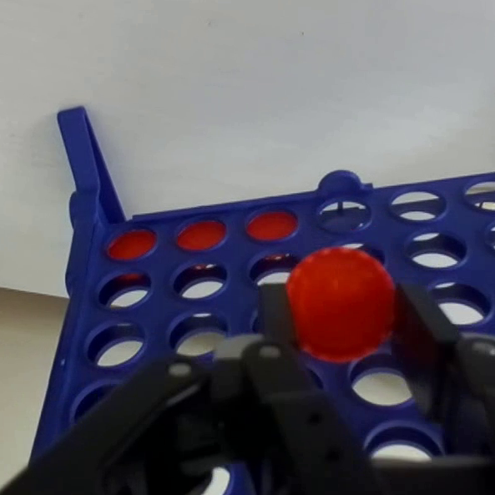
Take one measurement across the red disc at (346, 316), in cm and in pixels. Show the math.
Real size ≈ 3.2 cm
Edge pixels: (331, 248), (356, 360)
Size in the image = √((356 - 331)² + (360 - 248)²) = 115 px
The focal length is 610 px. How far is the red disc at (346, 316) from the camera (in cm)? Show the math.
Depth = focal length · real size / size in the image = 610 · 3.2 / 115 = 17.0 cm
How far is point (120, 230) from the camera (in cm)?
30.7
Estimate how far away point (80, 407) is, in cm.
23.5
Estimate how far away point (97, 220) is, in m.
0.314
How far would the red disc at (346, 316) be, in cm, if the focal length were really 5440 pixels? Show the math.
Depth = focal length · real size / size in the image = 5440 · 3.2 / 115 = 151.4 cm
